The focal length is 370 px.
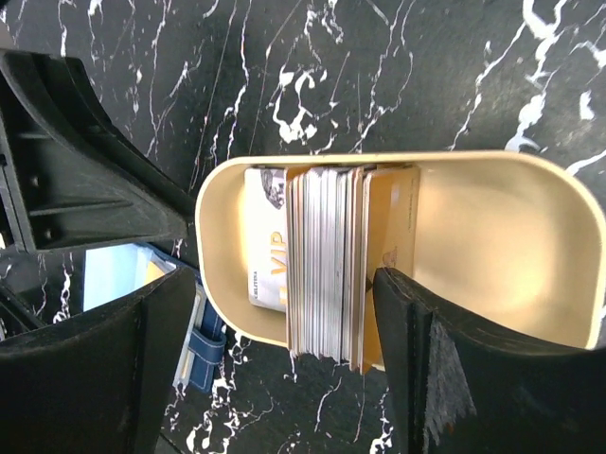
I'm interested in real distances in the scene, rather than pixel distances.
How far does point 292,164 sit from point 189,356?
189mm

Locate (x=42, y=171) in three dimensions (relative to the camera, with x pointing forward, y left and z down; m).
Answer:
(0.193, 0.137, -0.031)

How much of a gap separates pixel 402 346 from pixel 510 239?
0.327ft

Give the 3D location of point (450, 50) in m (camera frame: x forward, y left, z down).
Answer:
(0.173, -0.069, -0.084)

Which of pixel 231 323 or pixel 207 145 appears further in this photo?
pixel 207 145

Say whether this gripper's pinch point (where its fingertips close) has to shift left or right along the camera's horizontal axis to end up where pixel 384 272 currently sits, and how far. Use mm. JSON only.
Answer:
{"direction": "right", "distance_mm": 37}

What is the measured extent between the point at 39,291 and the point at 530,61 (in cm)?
48.7

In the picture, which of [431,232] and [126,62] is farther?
[126,62]

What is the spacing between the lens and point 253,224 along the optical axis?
0.221m

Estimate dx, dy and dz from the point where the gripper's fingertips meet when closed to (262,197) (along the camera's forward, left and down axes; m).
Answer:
(0.063, 0.015, -0.036)

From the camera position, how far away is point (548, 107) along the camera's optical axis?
16.0 cm

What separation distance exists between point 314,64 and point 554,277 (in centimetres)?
16.0

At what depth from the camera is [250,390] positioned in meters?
0.285

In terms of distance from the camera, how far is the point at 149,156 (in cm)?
28.1

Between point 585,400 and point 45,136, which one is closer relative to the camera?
point 585,400

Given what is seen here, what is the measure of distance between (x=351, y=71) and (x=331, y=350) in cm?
14.2

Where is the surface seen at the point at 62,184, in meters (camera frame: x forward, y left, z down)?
(0.198, 0.130, -0.025)

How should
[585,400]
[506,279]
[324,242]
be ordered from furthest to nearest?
[506,279] → [324,242] → [585,400]

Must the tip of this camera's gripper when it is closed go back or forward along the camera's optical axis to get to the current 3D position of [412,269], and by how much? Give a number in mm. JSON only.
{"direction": "forward", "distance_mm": 50}

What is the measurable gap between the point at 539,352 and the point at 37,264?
473mm

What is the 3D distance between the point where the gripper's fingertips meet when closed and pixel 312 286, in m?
0.019

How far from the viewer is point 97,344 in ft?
0.241

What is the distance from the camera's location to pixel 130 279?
309 millimetres

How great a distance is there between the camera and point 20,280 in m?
0.426

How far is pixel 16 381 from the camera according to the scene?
0.052 metres

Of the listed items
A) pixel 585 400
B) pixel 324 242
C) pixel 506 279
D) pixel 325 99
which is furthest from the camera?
pixel 325 99

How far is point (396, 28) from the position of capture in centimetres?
18.2
